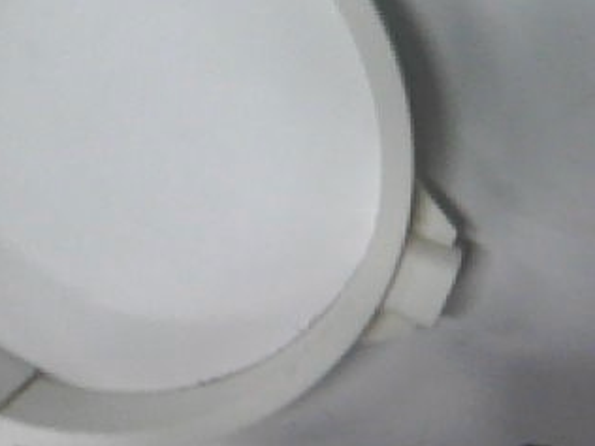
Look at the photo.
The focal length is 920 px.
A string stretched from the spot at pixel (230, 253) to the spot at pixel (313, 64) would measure 0.043 meters.
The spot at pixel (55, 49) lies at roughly 0.192 meters from the camera.
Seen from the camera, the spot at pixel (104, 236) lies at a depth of 0.199 meters.
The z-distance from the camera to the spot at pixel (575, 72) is 0.178 meters.
